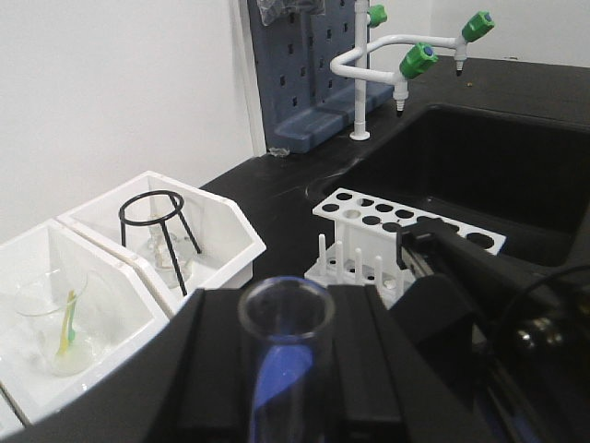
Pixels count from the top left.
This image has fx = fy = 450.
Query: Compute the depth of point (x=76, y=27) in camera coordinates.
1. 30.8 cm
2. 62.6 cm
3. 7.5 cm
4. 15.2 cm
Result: 2.
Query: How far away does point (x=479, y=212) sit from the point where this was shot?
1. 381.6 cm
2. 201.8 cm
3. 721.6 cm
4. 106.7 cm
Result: 4.
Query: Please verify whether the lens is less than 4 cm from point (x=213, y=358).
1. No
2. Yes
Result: 1.
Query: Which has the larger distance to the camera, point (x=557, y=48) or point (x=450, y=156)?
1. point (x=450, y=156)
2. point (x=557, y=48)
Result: 2.
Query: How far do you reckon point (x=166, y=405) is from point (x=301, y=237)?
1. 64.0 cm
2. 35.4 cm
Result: 1.
